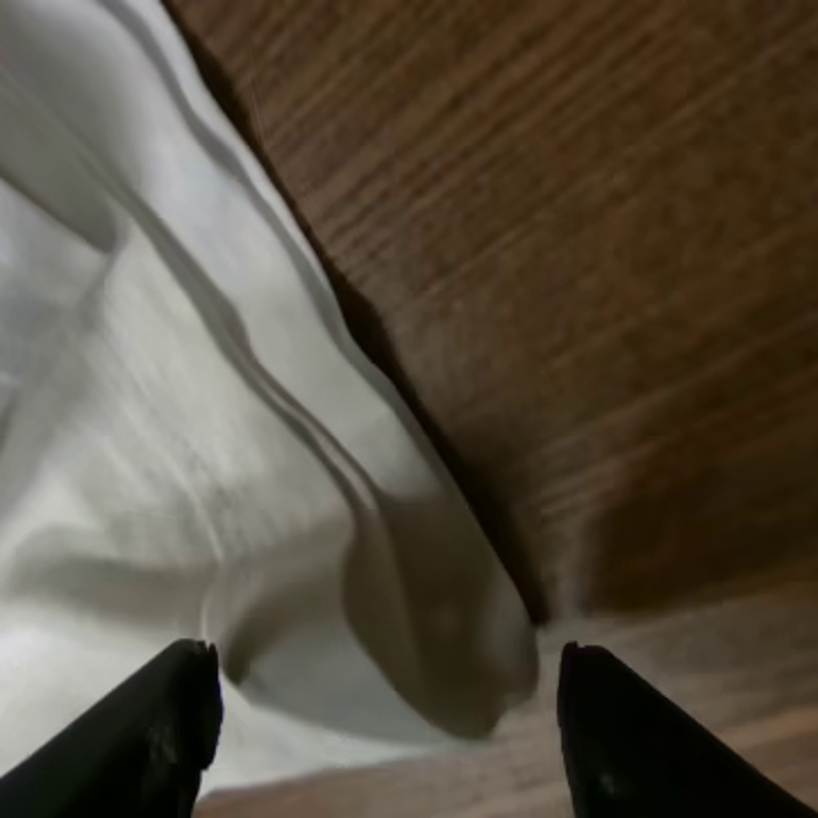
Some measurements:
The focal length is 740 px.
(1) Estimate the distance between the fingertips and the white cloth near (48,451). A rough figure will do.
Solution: roughly 3 inches
